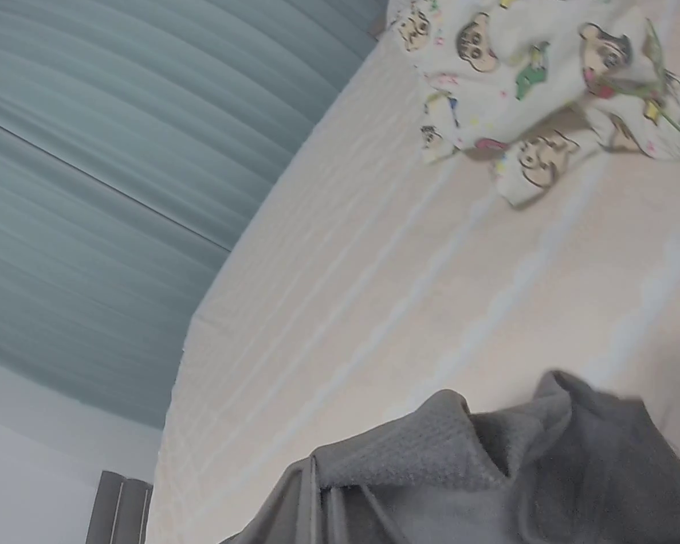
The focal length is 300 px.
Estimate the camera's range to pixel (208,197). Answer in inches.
54.5 inches
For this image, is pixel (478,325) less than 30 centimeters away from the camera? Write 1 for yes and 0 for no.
1
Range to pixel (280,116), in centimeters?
133.5 centimeters
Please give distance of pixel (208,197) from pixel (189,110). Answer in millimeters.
426 millimeters
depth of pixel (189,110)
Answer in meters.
1.193 meters
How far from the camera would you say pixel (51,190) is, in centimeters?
108.7 centimeters
